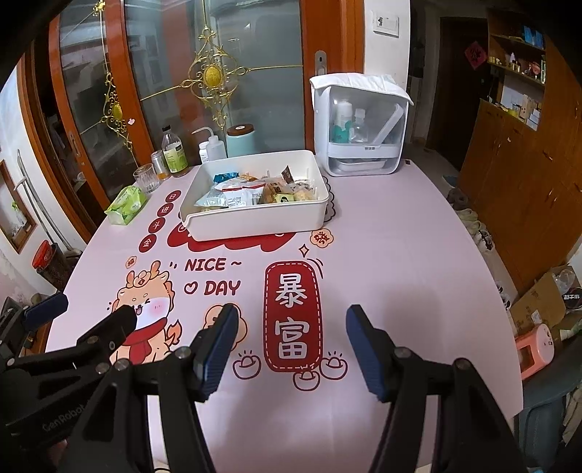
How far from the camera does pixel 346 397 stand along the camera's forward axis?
0.265 meters

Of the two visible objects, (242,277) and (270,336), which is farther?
(242,277)

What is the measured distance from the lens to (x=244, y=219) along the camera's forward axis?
43.5 centimetres

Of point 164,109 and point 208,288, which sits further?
point 164,109

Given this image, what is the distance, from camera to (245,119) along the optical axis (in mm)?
674

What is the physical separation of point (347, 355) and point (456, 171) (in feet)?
9.907

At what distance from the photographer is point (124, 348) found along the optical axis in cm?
30.9

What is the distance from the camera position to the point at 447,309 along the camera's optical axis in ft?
1.104

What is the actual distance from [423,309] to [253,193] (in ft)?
1.331

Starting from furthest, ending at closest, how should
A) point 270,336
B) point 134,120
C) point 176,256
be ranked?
point 134,120 → point 176,256 → point 270,336

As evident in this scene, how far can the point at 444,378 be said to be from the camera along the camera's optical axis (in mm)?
58

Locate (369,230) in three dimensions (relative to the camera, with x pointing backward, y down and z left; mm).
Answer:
(-483, -45, -177)

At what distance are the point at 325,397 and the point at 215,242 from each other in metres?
0.380

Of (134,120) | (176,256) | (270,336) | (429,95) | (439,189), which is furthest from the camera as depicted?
(429,95)

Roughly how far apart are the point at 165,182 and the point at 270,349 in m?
0.703

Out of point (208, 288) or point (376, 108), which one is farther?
point (376, 108)

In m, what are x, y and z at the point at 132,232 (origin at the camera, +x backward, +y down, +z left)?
(-0.527, -0.053, 0.467)

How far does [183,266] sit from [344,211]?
0.394 m

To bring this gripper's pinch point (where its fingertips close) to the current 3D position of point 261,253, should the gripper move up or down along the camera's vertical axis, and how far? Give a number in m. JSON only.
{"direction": "up", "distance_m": 0.030}

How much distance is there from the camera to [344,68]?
505 millimetres

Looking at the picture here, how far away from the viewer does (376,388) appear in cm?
6.6

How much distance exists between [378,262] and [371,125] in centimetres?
38.4

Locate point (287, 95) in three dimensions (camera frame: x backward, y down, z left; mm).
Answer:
(-609, -516, 13)

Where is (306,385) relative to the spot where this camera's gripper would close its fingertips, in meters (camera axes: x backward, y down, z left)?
(-0.153, 0.161, -0.021)

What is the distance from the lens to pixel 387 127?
0.513 metres

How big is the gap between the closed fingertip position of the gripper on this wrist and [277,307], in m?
0.251

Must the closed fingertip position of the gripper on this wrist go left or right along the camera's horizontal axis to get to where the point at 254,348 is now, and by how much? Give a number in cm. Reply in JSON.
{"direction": "left", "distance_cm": 6.0}
